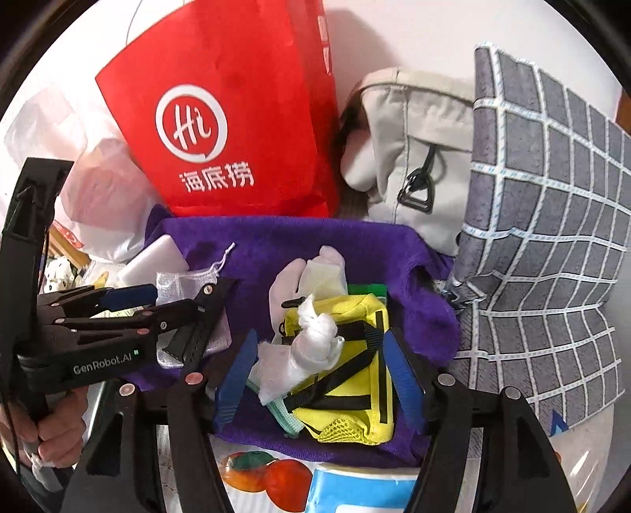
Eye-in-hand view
**100 mm: is the purple towel near 276,237 farther than that from the camera? Return a boolean.**
true

**How far away from the viewer does the beige backpack near 414,158 sit? No need to be exact.**
184 mm

**What's the distance to the spot at pixel 515,360 from the camera position? No need to be exact.**
147 mm

